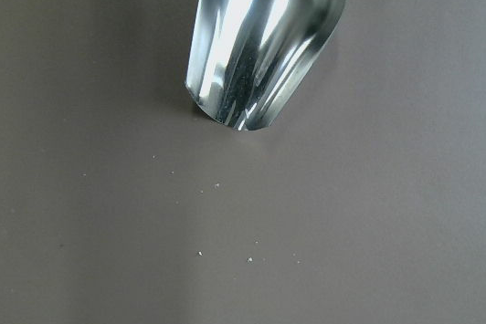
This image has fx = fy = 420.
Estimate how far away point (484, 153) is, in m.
0.341
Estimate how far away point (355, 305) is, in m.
0.343
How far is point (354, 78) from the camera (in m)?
0.332
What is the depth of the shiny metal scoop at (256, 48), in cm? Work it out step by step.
True size ≈ 9.0 cm
Edges: (193, 39), (315, 58)
Apparent size = √((315 - 193)² + (58 - 39)²) = 123 px
Distance = focal length · true size / apparent size = 420 · 9.0 / 123 = 30.7 cm
